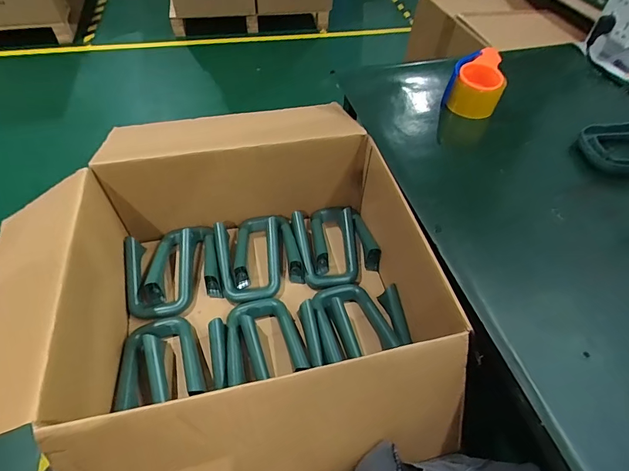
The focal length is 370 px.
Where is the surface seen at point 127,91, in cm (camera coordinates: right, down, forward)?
(-95.1, -73.3, 189.8)

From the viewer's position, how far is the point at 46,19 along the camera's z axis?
2.03 metres

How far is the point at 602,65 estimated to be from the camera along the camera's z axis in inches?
29.91

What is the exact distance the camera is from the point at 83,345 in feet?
1.63

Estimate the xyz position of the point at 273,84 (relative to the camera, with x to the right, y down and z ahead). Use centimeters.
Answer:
(-20.7, -75.6, 186.5)

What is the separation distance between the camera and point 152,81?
193.4cm

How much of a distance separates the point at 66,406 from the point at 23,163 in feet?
5.62

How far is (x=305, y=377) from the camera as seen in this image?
1.417ft

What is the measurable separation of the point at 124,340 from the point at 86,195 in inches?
9.52

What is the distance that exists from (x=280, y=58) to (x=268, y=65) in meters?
0.10

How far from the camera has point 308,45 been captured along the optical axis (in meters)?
2.23

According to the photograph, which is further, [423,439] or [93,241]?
[93,241]

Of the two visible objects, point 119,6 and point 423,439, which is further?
point 119,6

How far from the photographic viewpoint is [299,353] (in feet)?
1.91

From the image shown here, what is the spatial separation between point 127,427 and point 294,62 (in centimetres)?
197.2

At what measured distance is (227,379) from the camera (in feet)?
1.83

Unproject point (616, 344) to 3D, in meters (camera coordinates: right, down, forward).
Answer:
(0.565, 0.203, 0.697)

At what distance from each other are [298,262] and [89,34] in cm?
236.4

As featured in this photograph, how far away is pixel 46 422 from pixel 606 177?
83.4 centimetres

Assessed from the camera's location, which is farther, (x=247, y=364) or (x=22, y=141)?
(x=22, y=141)

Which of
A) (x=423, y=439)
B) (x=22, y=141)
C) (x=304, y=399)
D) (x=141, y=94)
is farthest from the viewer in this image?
(x=141, y=94)

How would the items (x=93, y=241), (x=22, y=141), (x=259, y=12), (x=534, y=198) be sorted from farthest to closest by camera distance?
(x=259, y=12), (x=22, y=141), (x=534, y=198), (x=93, y=241)

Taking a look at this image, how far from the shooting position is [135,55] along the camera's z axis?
6.737 feet
